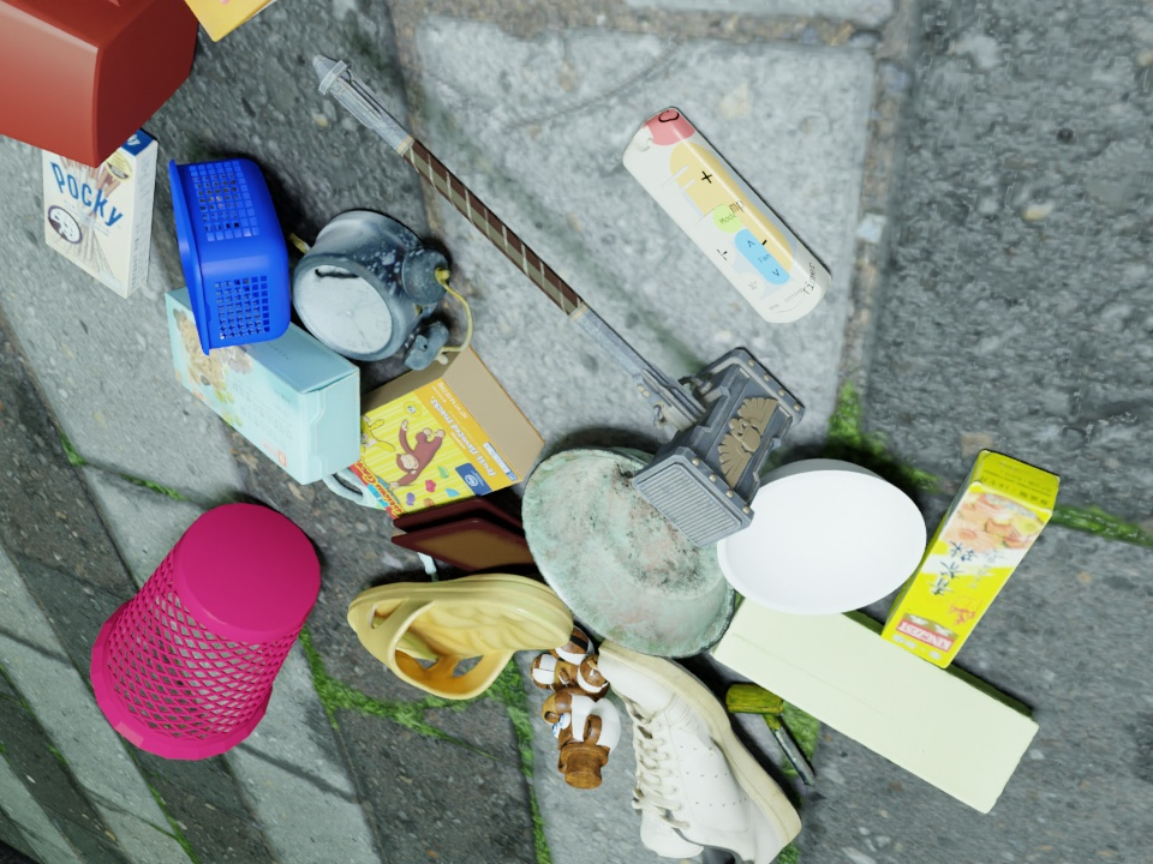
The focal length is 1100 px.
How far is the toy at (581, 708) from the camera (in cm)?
84.7
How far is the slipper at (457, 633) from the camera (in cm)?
88.8
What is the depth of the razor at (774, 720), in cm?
80.6
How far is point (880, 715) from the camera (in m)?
0.65
